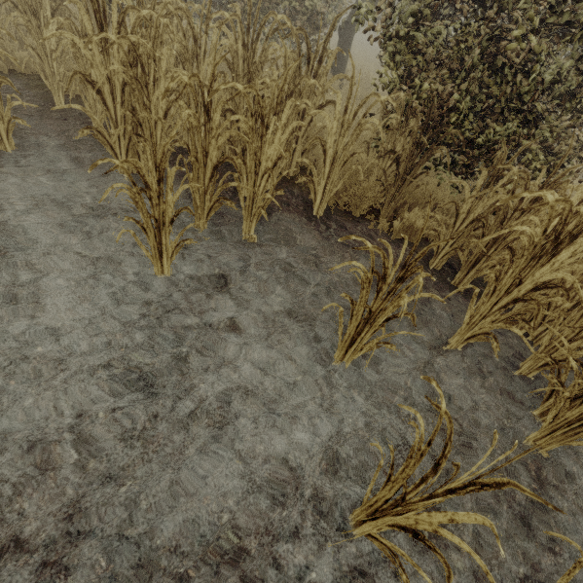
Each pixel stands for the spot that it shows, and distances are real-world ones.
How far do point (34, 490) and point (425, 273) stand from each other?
2373mm

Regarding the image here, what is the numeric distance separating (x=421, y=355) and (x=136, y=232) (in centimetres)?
299

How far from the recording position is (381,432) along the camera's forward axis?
2238 mm

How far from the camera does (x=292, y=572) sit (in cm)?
160

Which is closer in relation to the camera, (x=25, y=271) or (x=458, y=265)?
(x=25, y=271)

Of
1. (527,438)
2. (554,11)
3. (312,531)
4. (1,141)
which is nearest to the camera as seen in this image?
(312,531)

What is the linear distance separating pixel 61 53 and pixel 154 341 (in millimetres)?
5245

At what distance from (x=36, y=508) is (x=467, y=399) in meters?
2.94

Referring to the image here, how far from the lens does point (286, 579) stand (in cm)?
158

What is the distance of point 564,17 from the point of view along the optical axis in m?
2.63

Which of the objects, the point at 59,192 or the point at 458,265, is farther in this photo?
the point at 458,265

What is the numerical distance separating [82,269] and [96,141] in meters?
2.50

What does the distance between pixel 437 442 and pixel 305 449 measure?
1015mm

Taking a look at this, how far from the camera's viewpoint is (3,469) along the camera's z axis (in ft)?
5.37

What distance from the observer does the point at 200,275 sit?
9.55 ft

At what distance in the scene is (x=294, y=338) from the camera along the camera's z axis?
2654mm

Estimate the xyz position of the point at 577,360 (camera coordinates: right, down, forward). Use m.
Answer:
(2.26, 0.54, 2.41)

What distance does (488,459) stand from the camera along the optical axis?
227 cm

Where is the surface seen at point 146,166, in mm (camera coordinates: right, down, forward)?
(-1757, -1516, 3809)

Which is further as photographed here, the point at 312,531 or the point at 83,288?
the point at 83,288

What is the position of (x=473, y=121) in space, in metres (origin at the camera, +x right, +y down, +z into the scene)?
(2.41, -2.25, 4.04)

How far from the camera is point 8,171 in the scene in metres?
3.31

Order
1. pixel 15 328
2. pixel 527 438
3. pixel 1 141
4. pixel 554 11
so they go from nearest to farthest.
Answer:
pixel 15 328, pixel 527 438, pixel 554 11, pixel 1 141
